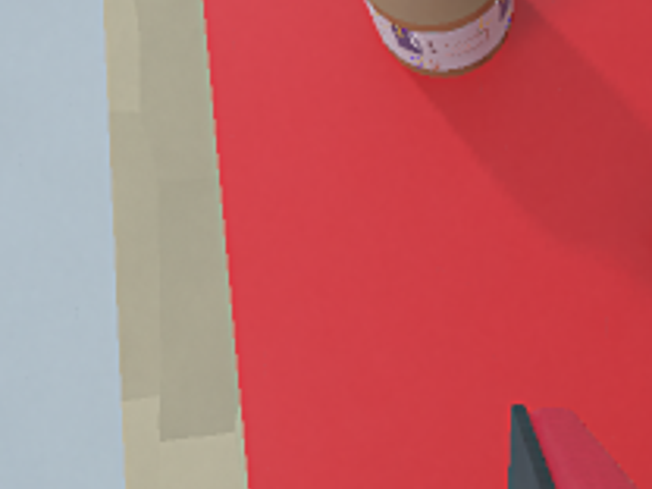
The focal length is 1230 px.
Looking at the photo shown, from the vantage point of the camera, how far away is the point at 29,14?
4.199ft

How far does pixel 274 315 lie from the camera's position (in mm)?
563

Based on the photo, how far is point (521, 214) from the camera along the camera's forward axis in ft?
1.81

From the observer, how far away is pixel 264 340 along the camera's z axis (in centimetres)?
56.3

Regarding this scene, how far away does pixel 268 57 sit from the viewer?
1.887ft

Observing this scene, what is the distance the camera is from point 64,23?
1.27m

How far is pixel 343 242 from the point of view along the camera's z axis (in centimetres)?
56.1

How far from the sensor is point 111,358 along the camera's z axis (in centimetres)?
123.0

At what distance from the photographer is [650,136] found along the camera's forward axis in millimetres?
545
